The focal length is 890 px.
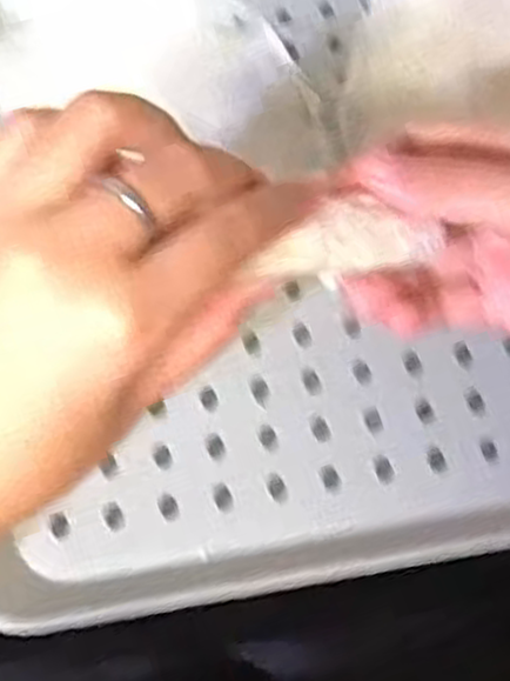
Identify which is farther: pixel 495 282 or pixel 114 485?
pixel 114 485

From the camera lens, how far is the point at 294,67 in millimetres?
417

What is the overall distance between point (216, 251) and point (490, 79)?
228mm

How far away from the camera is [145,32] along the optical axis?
42.8 cm

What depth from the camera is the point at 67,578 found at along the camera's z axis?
330 mm

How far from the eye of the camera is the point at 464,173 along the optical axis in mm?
264

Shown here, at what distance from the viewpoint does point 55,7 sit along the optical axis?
431mm

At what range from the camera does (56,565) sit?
33.3 cm

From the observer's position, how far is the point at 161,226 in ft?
0.73

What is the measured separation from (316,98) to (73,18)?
12.3 cm

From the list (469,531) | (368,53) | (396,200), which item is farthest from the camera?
(368,53)

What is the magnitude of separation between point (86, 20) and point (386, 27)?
0.14 meters

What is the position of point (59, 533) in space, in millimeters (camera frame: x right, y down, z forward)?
(-74, 74, 339)

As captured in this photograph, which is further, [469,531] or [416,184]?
[469,531]

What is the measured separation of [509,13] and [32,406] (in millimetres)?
315

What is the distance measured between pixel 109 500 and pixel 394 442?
0.11m

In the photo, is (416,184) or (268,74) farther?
(268,74)

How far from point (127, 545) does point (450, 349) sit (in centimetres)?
15.0

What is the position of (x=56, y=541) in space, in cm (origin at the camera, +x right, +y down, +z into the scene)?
(-7.4, 7.6, 33.7)

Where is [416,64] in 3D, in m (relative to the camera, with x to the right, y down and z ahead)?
(0.074, -0.126, 0.407)

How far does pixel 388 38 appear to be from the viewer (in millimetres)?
415

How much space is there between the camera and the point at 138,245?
217mm

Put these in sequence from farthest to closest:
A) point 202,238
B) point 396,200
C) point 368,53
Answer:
1. point 368,53
2. point 396,200
3. point 202,238
